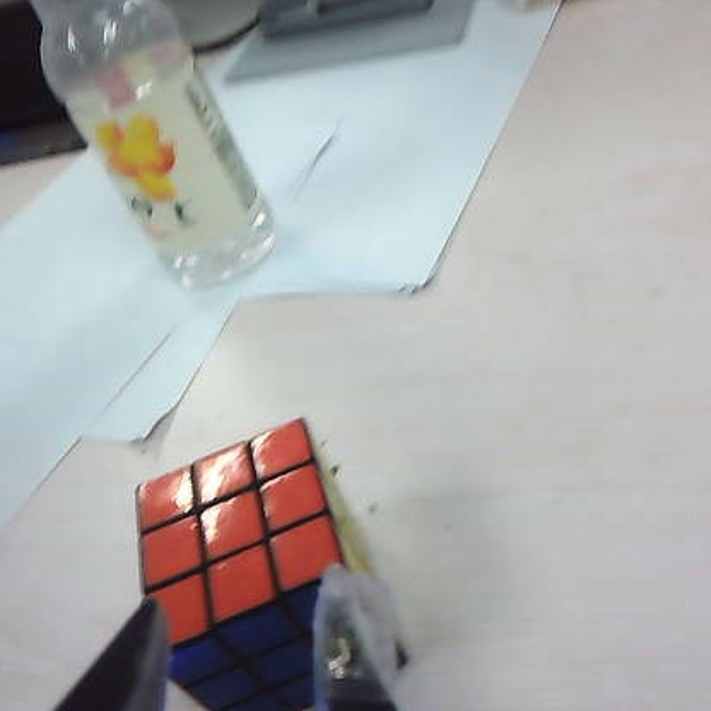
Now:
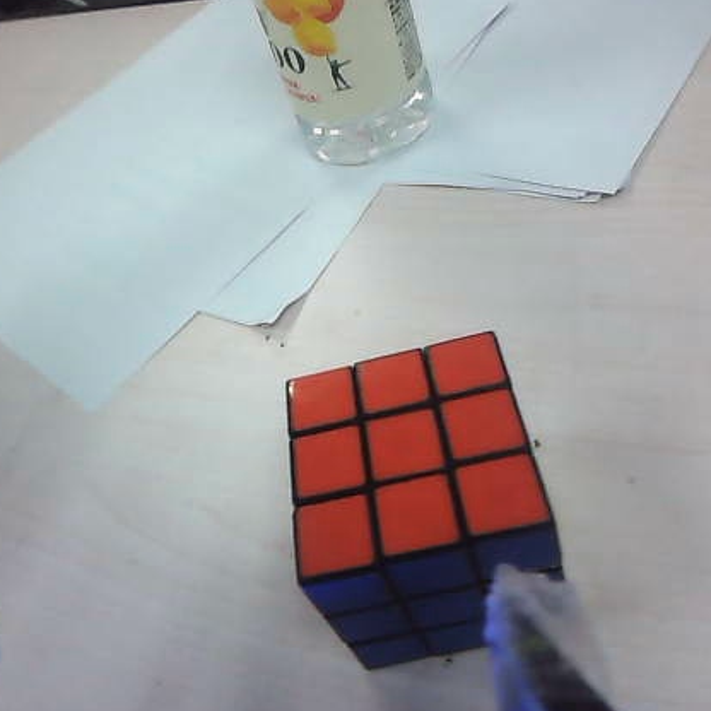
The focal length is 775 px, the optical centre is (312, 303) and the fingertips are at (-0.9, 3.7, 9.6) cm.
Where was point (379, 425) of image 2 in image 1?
[212, 512]
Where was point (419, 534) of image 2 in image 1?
[243, 598]
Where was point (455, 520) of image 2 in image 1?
[271, 581]
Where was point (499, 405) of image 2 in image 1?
[306, 478]
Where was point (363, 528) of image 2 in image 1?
[198, 603]
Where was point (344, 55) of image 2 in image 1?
[184, 198]
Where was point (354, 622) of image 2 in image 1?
[212, 690]
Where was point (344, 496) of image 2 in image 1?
[184, 578]
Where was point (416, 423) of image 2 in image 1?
[241, 505]
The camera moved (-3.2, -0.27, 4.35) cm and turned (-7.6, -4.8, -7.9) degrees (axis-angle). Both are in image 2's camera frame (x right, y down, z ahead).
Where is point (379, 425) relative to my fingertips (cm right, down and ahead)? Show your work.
Match in image 1: (212, 512)
Lens distortion: small
With the camera's turn undone = (212, 512) rotated by (7.6, 4.8, 7.9) degrees = (259, 393)
Parallax in x = 259 - 379 = -120 px
Pixels from centre = 259 - 312 = -53 px
Depth = (focal length × move right - pixels from centre × move ahead) / parallax = (775 × (-3.2) - (-53) × 4.35) / (-120) = (-2480 - (-230.55)) / (-120) = -2249.45 / (-120) = 18.7 cm
Right of the camera = (x - centre x) × depth / focal length = (379 - 312) × 18.7 / 775 = 1.6 cm
Down from the camera = (y - centre y) × depth / focal length = (425 - 303) × 18.7 / 775 = 2.9 cm
From the fingertips = (right, down, depth) - fingertips = (1.6, 2.9, 18.7) - (-0.9, 3.7, 9.6) = (2.5, -0.8, 9.1) cm
Would the fingertips close on that exact spot? no
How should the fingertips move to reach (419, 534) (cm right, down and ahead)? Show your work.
Match in image 1: (243, 598)
Lens distortion: small
With the camera's turn undone = (243, 598) rotated by (7.6, 4.8, 7.9) degrees = (278, 477)
Parallax in x = 278 - 419 = -141 px
Pixels from centre = 278 - 312 = -34 px
Depth = (focal length × move right - pixels from centre × move ahead) / parallax = (775 × (-3.2) - (-34) × 4.35) / (-141) = (-2480 - (-147.9)) / (-141) = -2332.1 / (-141) = 16.5 cm
Right of the camera = (x - centre x) × depth / focal length = (419 - 312) × 16.5 / 775 = 2.3 cm
Down from the camera = (y - centre y) × depth / focal length = (534 - 303) × 16.5 / 775 = 4.9 cm
From the fingertips = (right, down, depth) - fingertips = (2.3, 4.9, 16.5) - (-0.9, 3.7, 9.6) = (3.2, 1.2, 6.9) cm
Would the fingertips close on that exact spot? no
